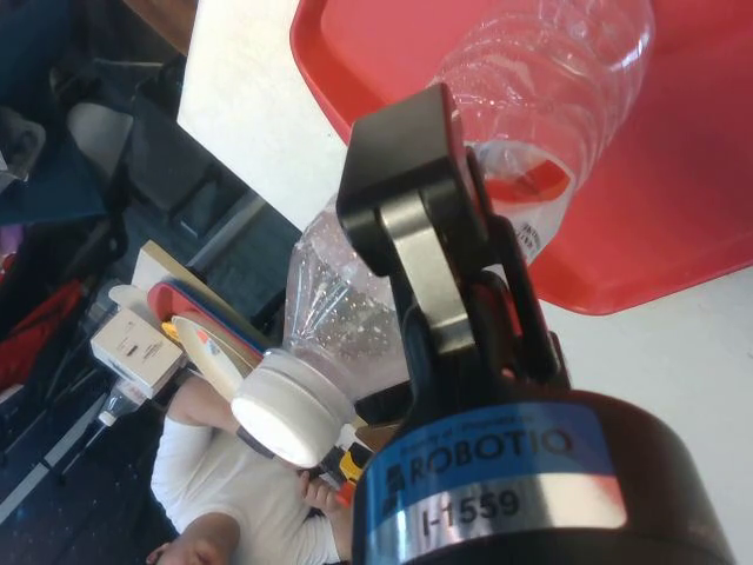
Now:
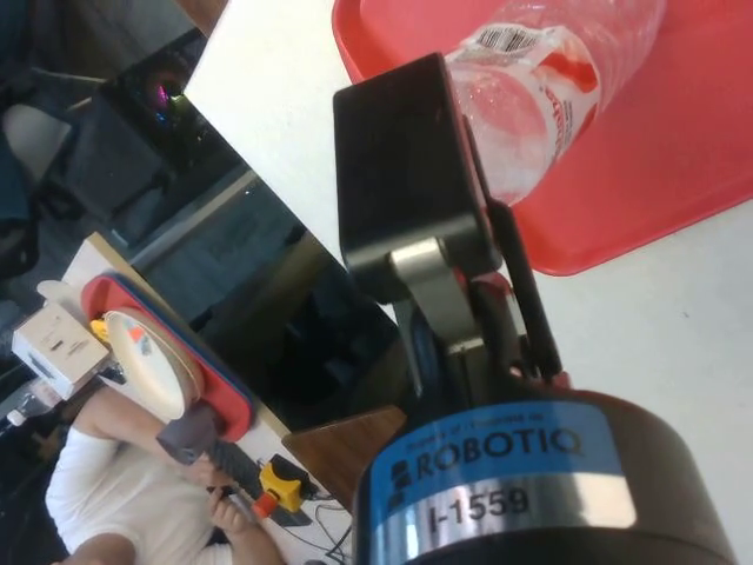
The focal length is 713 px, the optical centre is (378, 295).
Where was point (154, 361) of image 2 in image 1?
[223, 360]
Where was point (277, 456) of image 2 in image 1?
[355, 444]
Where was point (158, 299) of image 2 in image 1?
[218, 301]
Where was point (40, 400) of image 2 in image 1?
[128, 399]
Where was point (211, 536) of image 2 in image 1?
[309, 510]
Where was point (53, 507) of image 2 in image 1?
[159, 493]
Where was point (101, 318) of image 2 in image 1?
[170, 321]
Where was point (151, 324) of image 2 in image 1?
[212, 327]
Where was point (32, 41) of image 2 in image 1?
[90, 32]
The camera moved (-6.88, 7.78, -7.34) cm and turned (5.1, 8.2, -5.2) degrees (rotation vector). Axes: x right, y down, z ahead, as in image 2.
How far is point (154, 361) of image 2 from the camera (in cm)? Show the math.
Same point in image 1: (223, 360)
Lens distortion: small
With the camera's turn undone = (223, 360) rotated by (-5.1, -8.2, 5.2) degrees = (101, 409)
Disparity in x = 101 − 154 = -53 px
Pixels from centre = 101 − 378 = -277 px
Depth = (focal length × move right − pixels from centre × move ahead) ÷ disparity = (713 × (-6.88) − (-277) × (-7.34)) ÷ (-53) = (-4905.44 − 2033.18) ÷ (-53) = -6938.62 ÷ (-53) = 130.9 cm
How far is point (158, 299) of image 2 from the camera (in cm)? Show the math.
Same point in image 1: (218, 301)
Lens distortion: small
With the camera's turn undone = (218, 301) rotated by (-5.1, -8.2, 5.2) degrees = (103, 346)
Disparity in x = 103 − 158 = -55 px
Pixels from centre = 103 − 378 = -275 px
Depth = (focal length × move right − pixels from centre × move ahead) ÷ disparity = (713 × (-6.88) − (-275) × (-7.34)) ÷ (-55) = (-4905.44 − 2018.5) ÷ (-55) = -6923.94 ÷ (-55) = 125.9 cm
